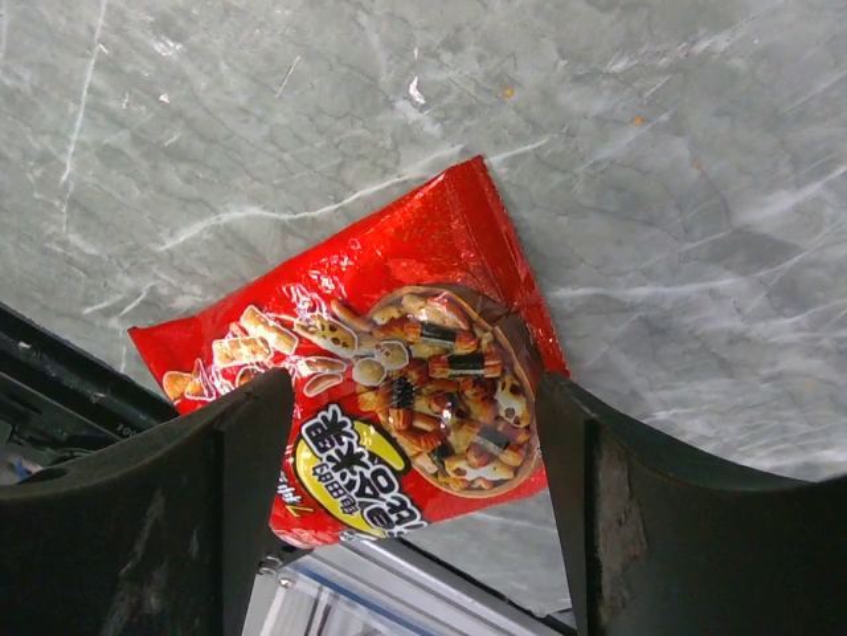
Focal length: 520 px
Projected onto the approach axis, the distance from the fingertips to the red snack packet located at <410, 327> comes to 13 mm.
Relative to the jaws, the side-to-side position of the red snack packet located at <410, 327> is 4 mm to the left.
